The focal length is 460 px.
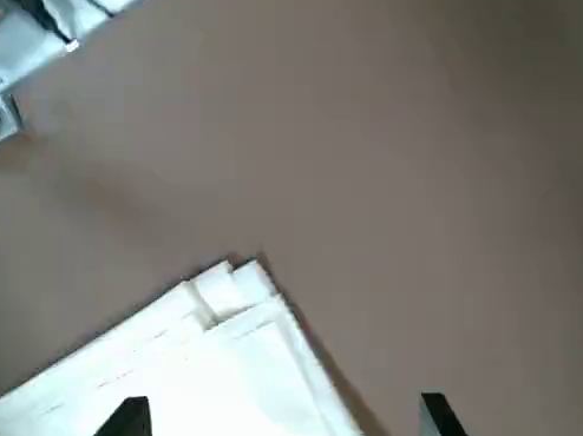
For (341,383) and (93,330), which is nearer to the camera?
(341,383)

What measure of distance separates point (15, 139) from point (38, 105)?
0.133 ft

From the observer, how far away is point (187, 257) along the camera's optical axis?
41.4 centimetres

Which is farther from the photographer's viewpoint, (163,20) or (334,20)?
(163,20)

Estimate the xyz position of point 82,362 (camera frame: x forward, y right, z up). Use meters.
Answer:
(0.437, -0.199, -0.138)

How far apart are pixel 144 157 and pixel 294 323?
199mm

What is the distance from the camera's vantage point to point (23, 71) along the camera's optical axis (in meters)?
0.439

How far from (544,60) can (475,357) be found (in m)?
0.236

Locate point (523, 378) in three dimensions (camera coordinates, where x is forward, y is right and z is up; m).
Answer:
(0.352, 0.187, -0.130)

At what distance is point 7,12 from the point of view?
425 mm

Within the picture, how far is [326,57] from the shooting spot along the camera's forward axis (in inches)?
14.76

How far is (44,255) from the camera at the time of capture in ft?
1.469

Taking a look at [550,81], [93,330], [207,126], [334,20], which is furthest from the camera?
[93,330]

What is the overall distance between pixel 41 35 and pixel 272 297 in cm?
31.6

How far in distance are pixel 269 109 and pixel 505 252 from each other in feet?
0.736

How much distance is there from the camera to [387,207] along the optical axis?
14.58 inches

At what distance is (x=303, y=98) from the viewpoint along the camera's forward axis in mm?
382

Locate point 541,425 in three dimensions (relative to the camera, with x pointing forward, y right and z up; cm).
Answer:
(35.0, 20.2, -16.9)

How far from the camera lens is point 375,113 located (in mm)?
369

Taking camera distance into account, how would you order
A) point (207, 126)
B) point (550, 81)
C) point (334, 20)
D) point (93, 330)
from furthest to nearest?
point (93, 330) > point (207, 126) > point (334, 20) > point (550, 81)

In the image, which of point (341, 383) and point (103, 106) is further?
point (103, 106)

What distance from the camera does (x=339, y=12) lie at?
1.214 feet

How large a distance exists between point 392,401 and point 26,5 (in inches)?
18.56
